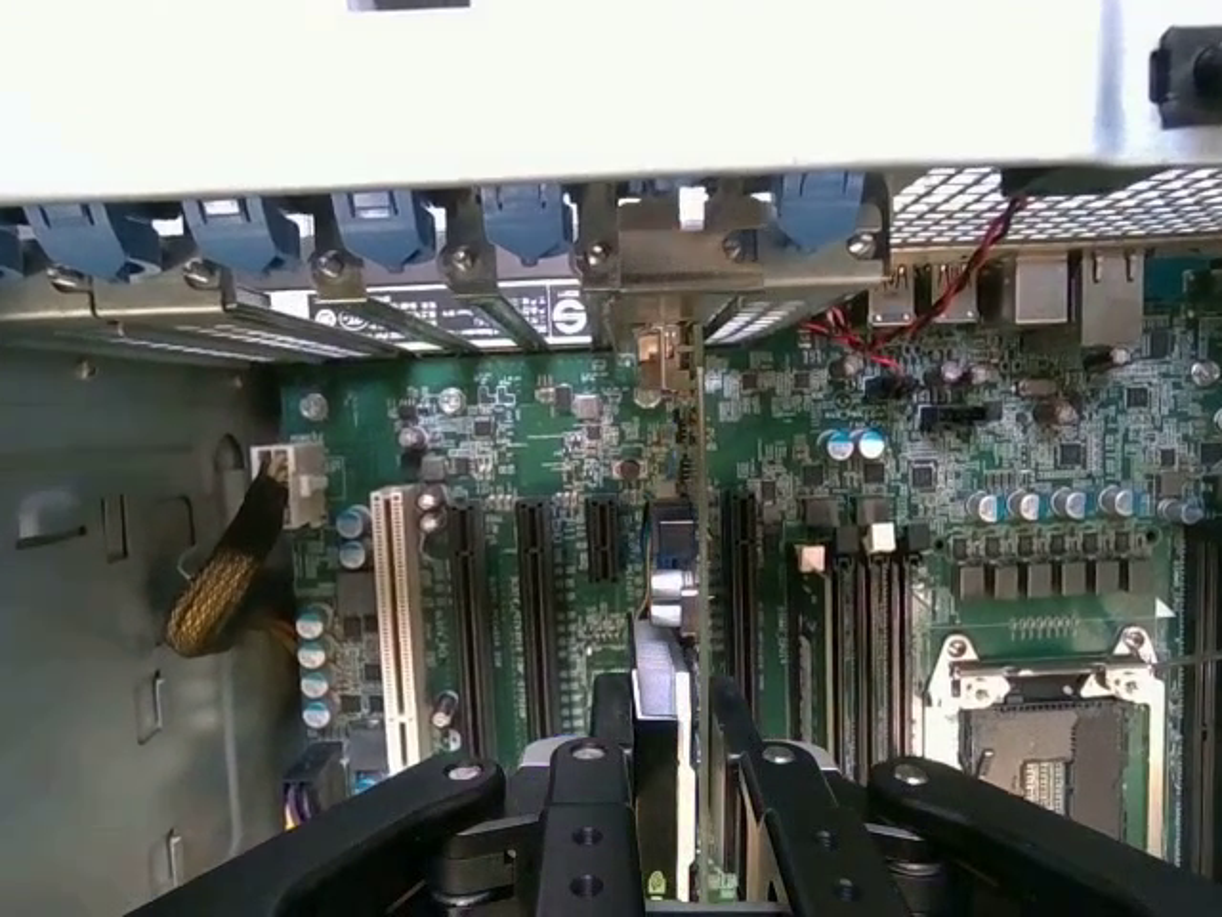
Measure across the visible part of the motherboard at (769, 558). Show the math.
Actual size ≈ 27.5 cm
Opposite edges: (294, 558), (1188, 558)
Size in the image = 1188 − 294 = 894 px
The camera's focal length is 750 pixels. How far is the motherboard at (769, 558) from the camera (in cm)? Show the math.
Distance = focal length × actual size / size in the image = 750 × 27.5 / 894 = 23.1 cm
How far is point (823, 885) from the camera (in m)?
0.07
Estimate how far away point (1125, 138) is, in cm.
7.4
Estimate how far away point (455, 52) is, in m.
0.07
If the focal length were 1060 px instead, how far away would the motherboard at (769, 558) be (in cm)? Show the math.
Distance = focal length × actual size / size in the image = 1060 × 27.5 / 894 = 32.6 cm
